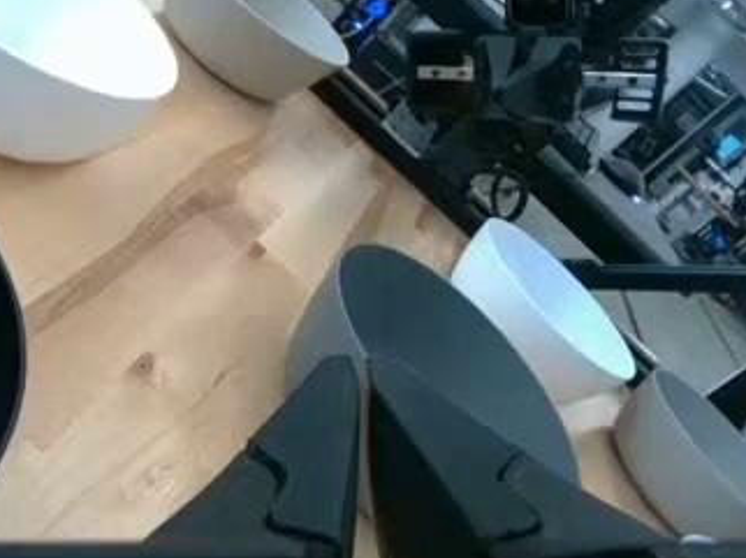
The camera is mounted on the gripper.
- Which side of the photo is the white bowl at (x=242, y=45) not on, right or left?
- Right
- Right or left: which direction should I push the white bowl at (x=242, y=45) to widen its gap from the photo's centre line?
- Left
